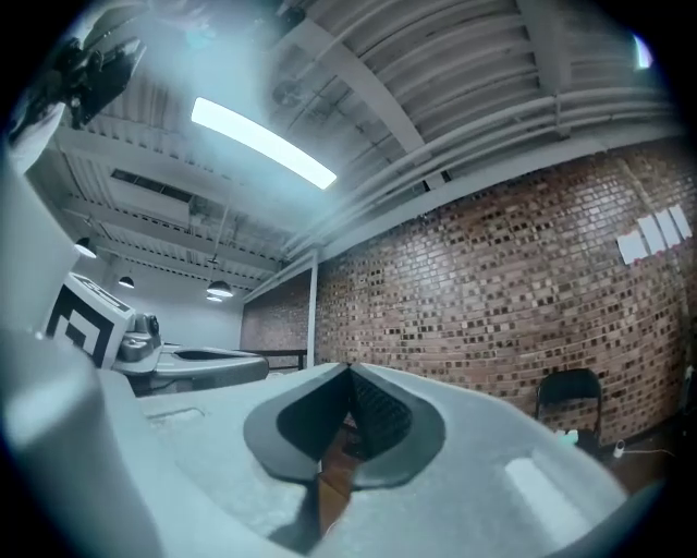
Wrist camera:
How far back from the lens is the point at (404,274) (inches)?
64.5
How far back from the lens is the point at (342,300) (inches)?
86.3
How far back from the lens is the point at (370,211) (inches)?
87.2
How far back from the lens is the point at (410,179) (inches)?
57.8
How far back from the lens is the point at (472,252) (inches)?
47.8
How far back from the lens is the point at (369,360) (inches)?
66.0
